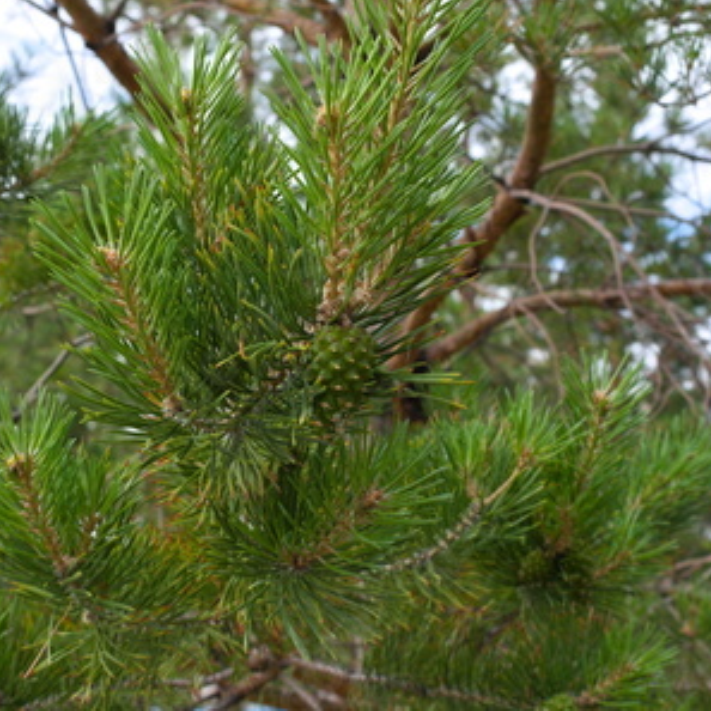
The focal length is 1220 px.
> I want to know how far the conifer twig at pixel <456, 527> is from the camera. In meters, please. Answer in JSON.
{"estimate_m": 0.752}
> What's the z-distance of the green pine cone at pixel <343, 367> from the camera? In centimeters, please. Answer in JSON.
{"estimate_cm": 57.9}
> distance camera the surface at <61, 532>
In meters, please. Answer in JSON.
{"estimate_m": 0.660}
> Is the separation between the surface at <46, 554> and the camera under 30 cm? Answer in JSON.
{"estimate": false}
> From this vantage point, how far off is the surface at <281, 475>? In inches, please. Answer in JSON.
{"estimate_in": 26.6}
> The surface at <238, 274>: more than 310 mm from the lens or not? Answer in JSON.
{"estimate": true}
